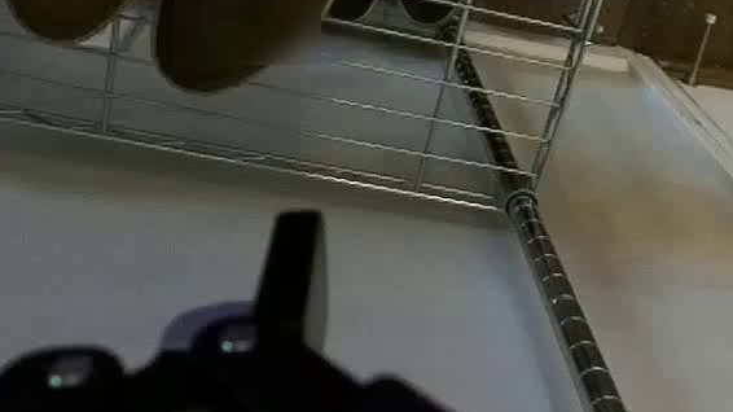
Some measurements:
| sensor-to-surface at x=663, y=403 distance | 0.62 metres |
| the surface at x=705, y=0 depth estimate | 1.36 metres |
| how much farther the surface at x=325, y=60 is than the surface at x=367, y=213 | 0.25 metres |
| Distance (the surface at x=325, y=60, the surface at x=719, y=242) | 0.43 metres |
| closest between the surface at x=719, y=242 and the surface at x=377, y=80 | The surface at x=719, y=242 |
| depth to the surface at x=429, y=56 | 1.13 metres |
